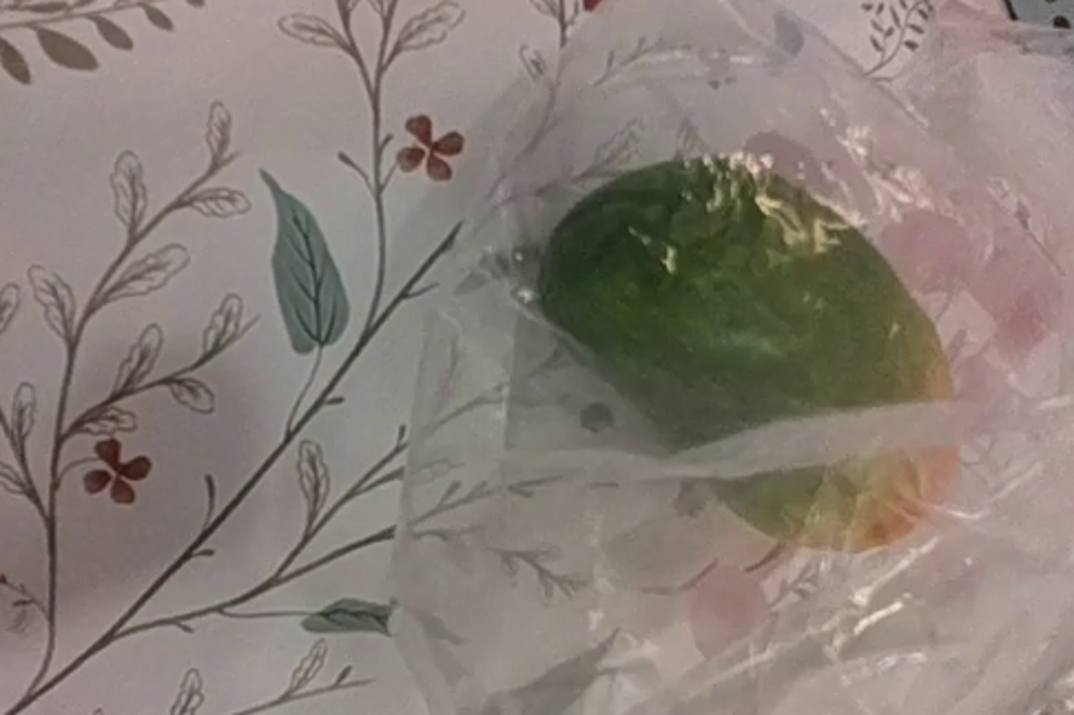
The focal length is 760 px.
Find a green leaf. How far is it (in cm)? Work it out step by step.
Location: (311, 291)
Edge pixels: (272, 266), (328, 249)
Apparent size = √((328 - 272)² + (266 - 249)²) = 59 px
Physical size ≈ 1.1 cm
Distance = focal length × physical size / apparent size = 760 × 1.1 / 59 = 14.2 cm
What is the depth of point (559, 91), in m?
0.155
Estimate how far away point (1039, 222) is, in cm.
25.0
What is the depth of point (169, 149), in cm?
12.0
